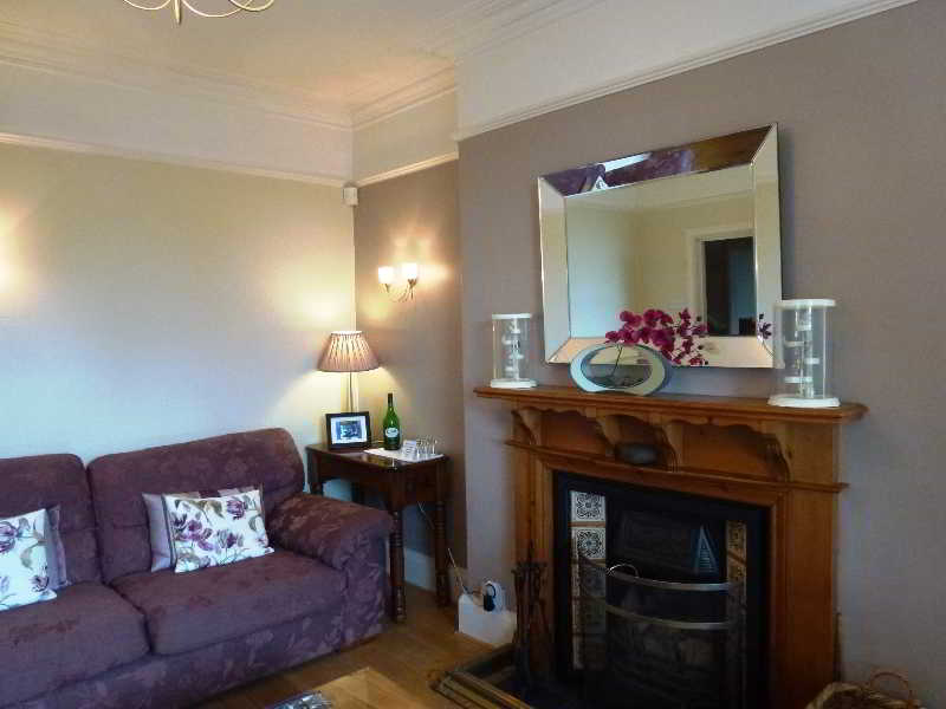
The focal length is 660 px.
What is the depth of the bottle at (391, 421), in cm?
373.6
